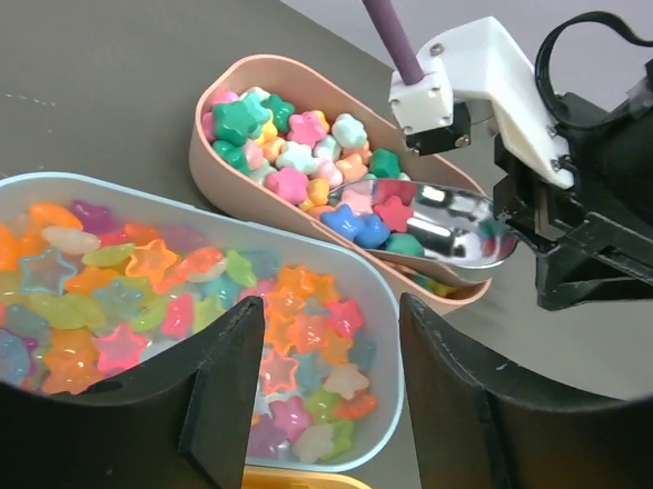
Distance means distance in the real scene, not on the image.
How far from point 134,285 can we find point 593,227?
19.3cm

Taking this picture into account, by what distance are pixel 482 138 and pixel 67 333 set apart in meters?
0.353

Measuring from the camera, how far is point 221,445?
0.093 meters

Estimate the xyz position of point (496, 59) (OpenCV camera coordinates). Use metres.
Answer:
(0.065, -0.070, 0.165)

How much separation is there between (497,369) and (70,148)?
238mm

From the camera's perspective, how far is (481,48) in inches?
6.57

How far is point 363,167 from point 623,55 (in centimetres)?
27.8

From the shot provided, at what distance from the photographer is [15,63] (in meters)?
0.241

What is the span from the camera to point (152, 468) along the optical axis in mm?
61

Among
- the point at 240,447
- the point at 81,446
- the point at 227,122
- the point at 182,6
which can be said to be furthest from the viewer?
the point at 182,6

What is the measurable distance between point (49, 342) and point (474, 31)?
20.9 cm

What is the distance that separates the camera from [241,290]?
0.218m

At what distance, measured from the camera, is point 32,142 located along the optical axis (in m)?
0.224

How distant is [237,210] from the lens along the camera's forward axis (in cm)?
23.6

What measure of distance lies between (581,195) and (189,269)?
171 mm

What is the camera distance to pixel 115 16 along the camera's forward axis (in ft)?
0.937

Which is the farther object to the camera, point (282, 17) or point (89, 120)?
point (282, 17)

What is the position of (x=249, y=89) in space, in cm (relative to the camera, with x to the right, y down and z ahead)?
(-4.6, -9.3, 26.1)

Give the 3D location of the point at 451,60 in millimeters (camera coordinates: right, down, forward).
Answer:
(49, -72, 170)

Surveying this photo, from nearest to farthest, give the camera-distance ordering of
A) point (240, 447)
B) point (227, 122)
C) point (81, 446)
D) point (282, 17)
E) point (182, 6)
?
point (81, 446) → point (240, 447) → point (227, 122) → point (182, 6) → point (282, 17)

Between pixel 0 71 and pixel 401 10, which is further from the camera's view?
pixel 401 10

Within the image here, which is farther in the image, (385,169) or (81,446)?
(385,169)

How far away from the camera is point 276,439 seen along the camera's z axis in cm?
19.5
